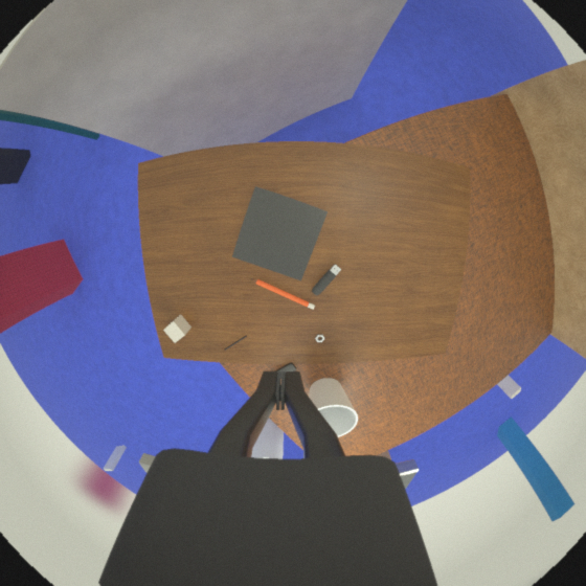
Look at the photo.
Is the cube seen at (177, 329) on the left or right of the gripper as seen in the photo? Left.
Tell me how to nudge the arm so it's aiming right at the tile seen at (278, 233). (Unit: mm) Left: 13 millimetres, then up: 79 millimetres.
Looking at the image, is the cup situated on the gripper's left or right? Right.
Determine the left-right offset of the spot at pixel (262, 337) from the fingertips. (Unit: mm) Left: 43 millimetres.
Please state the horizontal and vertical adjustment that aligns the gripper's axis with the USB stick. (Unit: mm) Right: 55 millimetres, then up: 13 millimetres.
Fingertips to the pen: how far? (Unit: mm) Approximately 219 millimetres.
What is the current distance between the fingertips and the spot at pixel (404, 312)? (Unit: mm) Approximately 303 millimetres.
